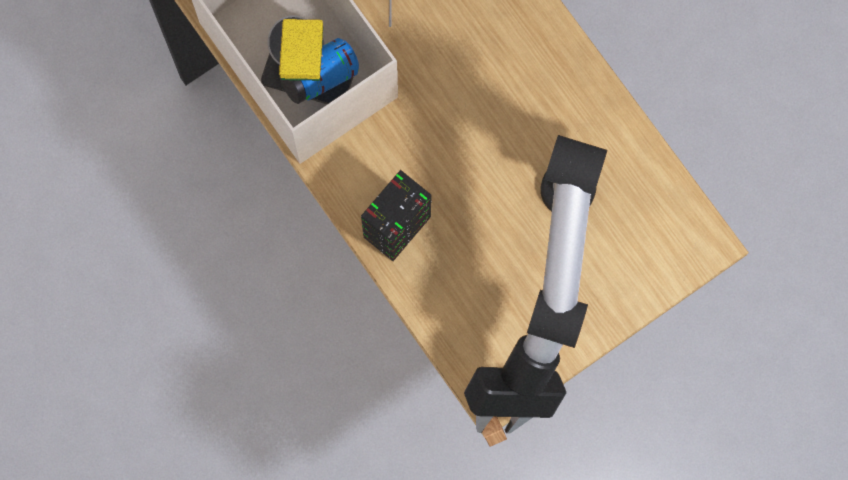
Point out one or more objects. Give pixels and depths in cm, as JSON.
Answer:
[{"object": "jar", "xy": [331, 75], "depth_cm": 348.0}, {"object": "box", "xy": [396, 215], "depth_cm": 340.2}]

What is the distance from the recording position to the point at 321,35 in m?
3.46

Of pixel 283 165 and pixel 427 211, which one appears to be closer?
pixel 427 211

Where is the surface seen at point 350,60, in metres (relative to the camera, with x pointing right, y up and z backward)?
(-0.119, 0.290, -3.489)

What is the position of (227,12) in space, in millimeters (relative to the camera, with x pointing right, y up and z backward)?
(-332, 385, -3648)

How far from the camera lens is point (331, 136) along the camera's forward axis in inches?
140.58

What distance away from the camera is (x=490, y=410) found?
10.793 feet

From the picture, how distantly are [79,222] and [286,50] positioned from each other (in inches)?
47.20

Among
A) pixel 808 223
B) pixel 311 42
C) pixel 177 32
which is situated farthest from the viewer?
pixel 808 223

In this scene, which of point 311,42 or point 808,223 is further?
point 808,223

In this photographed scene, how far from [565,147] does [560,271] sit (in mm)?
190

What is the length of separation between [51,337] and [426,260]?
1192 millimetres

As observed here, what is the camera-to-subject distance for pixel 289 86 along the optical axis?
3483 mm

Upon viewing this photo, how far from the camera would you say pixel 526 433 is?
442.3cm

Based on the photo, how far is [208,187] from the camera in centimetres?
452.2

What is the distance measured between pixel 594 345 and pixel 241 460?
1.12 m

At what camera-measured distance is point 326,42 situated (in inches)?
143.25

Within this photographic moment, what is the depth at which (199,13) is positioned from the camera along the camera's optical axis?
3549 mm
